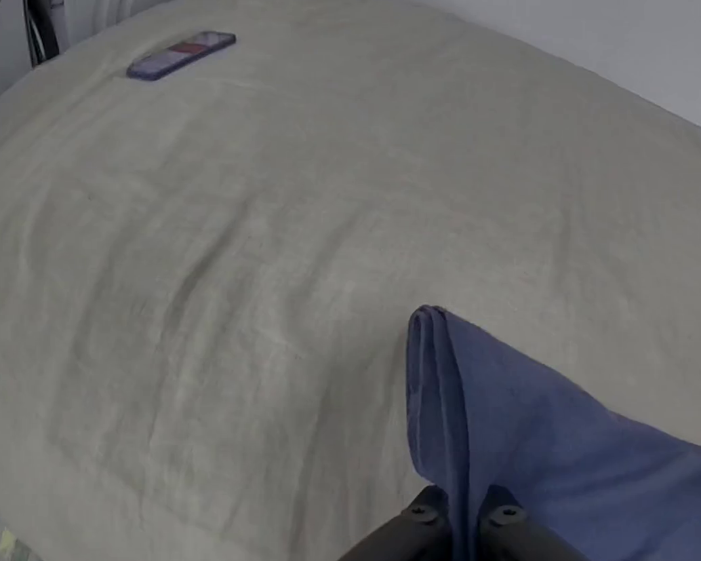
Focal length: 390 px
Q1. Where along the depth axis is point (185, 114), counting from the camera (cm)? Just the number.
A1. 38.4

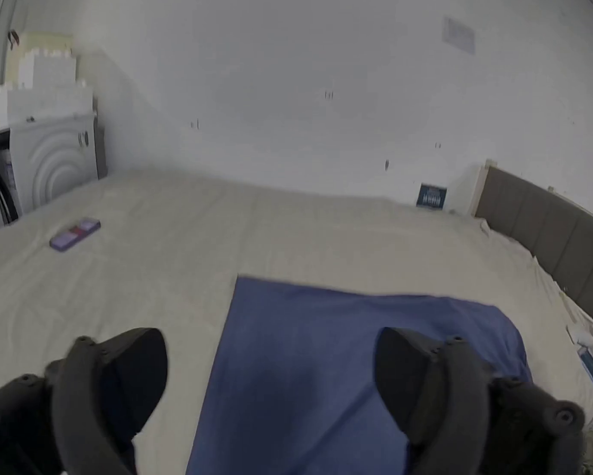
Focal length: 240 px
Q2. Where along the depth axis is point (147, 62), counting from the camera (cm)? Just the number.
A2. 88.0

